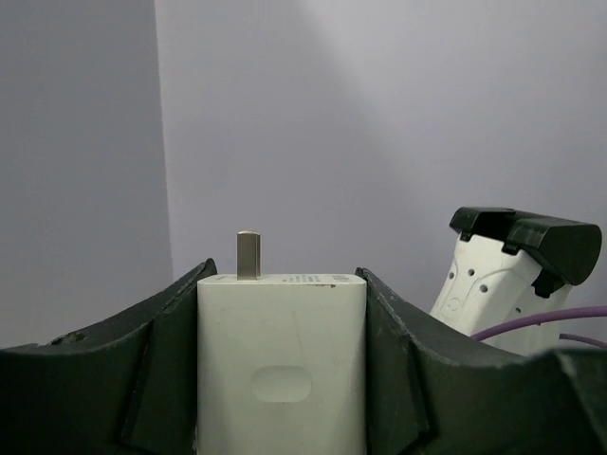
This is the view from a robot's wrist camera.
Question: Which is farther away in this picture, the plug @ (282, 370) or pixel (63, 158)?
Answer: pixel (63, 158)

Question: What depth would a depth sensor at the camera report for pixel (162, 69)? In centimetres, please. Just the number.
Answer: 82.8

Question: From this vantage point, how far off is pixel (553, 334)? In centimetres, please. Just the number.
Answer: 39.6

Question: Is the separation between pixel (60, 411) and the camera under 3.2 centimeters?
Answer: No.

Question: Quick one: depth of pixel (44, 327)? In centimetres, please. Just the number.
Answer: 61.6

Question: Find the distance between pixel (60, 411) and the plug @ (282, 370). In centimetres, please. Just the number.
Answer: 6.5

